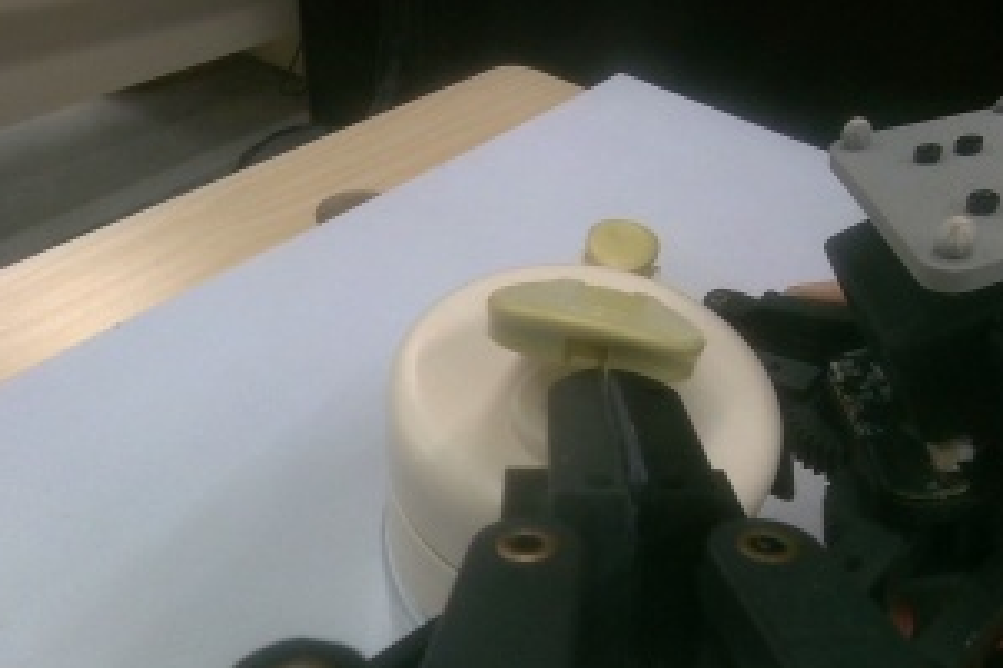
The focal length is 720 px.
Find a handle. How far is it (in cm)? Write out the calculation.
Pixel: (596, 320)
Edge pixels: (490, 317), (705, 341)
Size in pixels = √((705 − 490)² + (341 − 317)²) = 216 px
Physical size ≈ 3.0 cm
Depth = focal length × physical size / size in pixels = 720 × 3.0 / 216 = 10.0 cm
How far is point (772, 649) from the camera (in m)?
0.058
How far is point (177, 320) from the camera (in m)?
0.308
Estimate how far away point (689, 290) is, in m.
0.356
